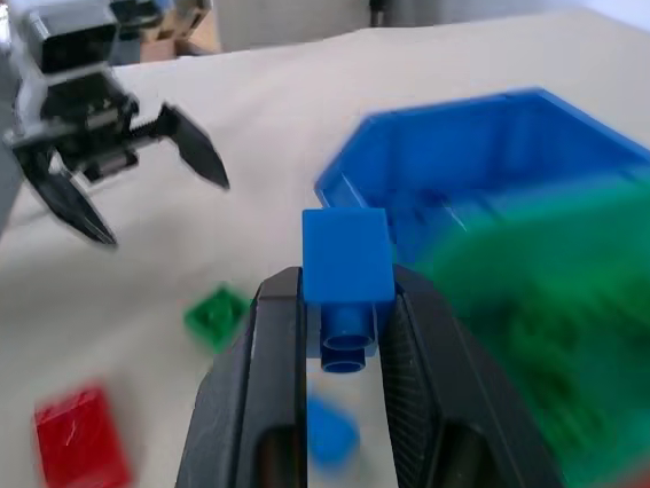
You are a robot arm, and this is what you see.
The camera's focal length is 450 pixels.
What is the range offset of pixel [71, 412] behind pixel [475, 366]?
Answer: Roughly 14.9 centimeters
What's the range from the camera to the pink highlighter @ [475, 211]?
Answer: This photo doesn't show any pink highlighter.
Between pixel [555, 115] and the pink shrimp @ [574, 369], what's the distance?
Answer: This photo doesn't show any pink shrimp.
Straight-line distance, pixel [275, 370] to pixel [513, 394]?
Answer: Roughly 3.2 centimeters
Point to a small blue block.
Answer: [346, 269]
